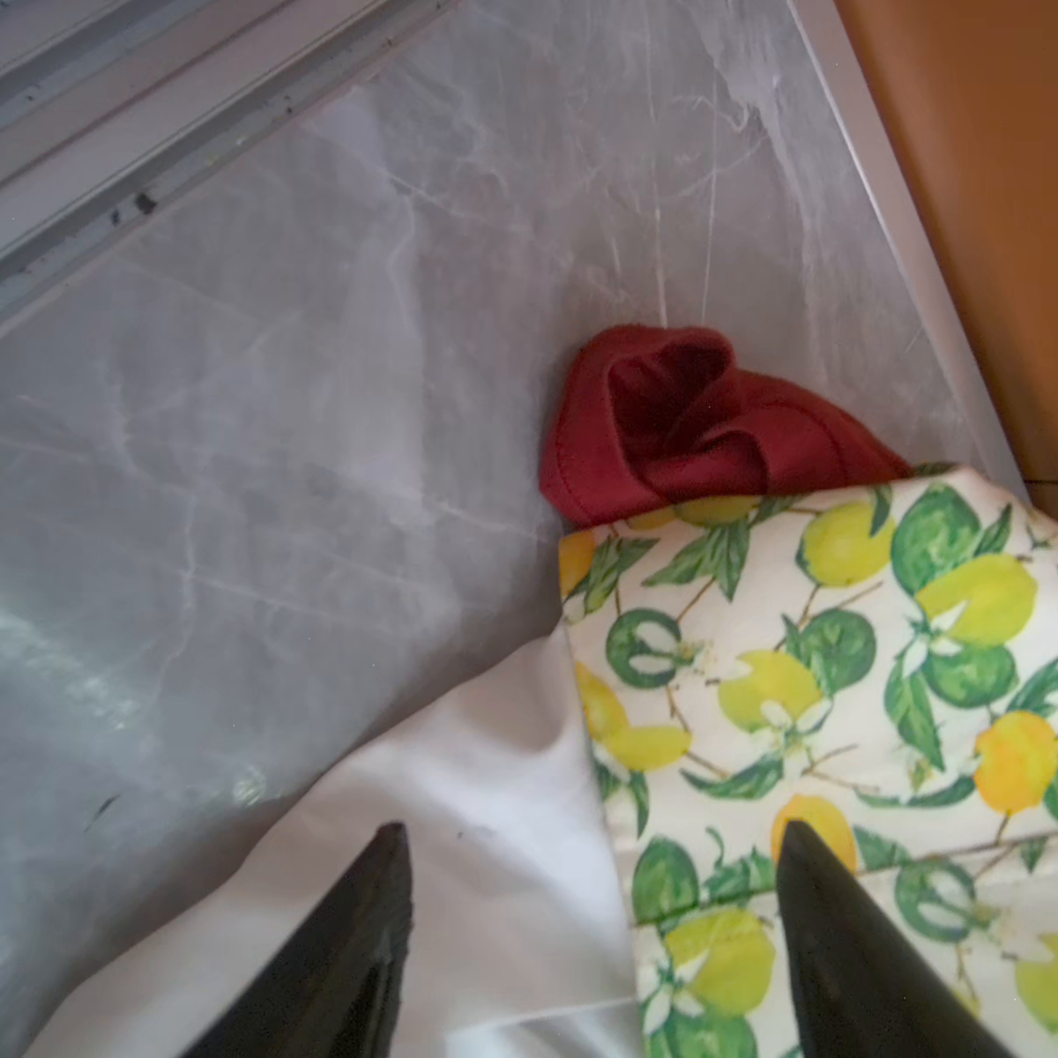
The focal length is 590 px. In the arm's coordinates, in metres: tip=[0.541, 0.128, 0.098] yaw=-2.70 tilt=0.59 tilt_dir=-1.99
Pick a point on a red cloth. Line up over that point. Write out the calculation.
Red cloth: at (689, 431)
Going straight down, the gripper lands at: (485, 717)
Error right in the picture ≈ 0.055 m
Error up in the picture ≈ 0.067 m
Picture right, in the arm's axes = (cos(yaw), sin(yaw)) = (cos(-2.70), sin(-2.70)) = (-0.904, -0.427)
Picture up, in the arm's axes = (-sin(yaw), cos(yaw)) = (0.427, -0.904)
Move = error right · picture right + error up · picture up = 0.055 · (-0.904, -0.427) + 0.067 · (0.427, -0.904) = (-0.021, -0.084) m
Target = tip + move = (0.541, 0.128) + (-0.021, -0.084) = (0.520, 0.044) m
Length of the move = √((-0.021)² + (-0.084)²) = 0.087 m
Lined up to begin with (within 0.02 m)? 0.087 ≥ 0.02, so no
